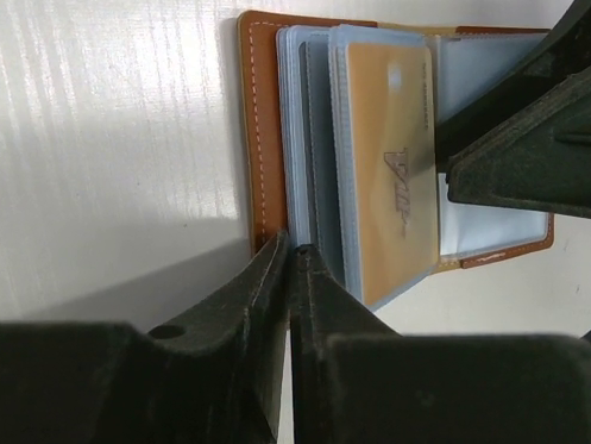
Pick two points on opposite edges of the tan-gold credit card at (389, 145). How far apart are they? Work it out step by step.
True size ~ 8.9 cm
Edges: (385, 44), (395, 293)
Apparent size = sqrt((395 - 385)**2 + (293 - 44)**2) = 249 px
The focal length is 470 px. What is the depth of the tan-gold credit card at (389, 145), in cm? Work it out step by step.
Depth = focal length * true size / apparent size = 470 * 8.9 / 249 = 16.8 cm
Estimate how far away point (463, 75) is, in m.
0.19
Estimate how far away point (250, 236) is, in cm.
15.4
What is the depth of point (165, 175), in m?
0.14
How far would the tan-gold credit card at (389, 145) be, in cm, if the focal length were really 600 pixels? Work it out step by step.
Depth = focal length * true size / apparent size = 600 * 8.9 / 249 = 21.4 cm
